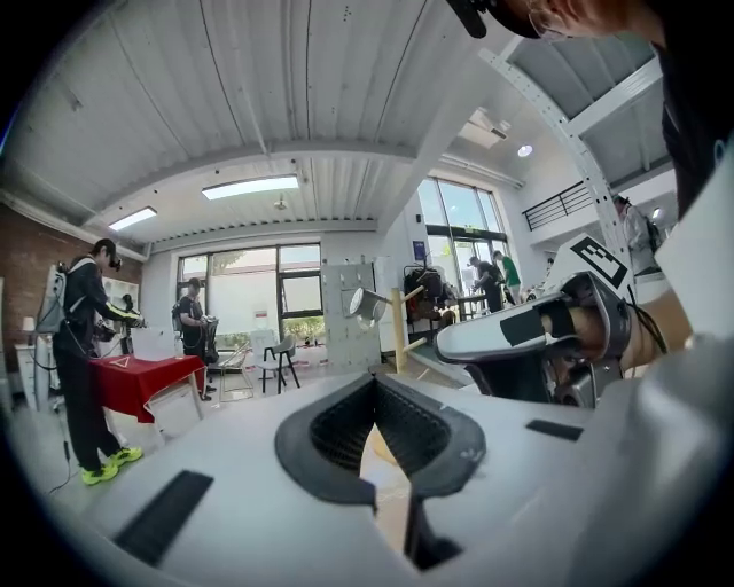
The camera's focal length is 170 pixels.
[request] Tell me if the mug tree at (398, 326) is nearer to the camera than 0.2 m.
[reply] No
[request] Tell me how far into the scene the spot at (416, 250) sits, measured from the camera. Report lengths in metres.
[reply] 3.80 m
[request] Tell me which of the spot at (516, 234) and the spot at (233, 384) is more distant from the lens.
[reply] The spot at (516, 234)
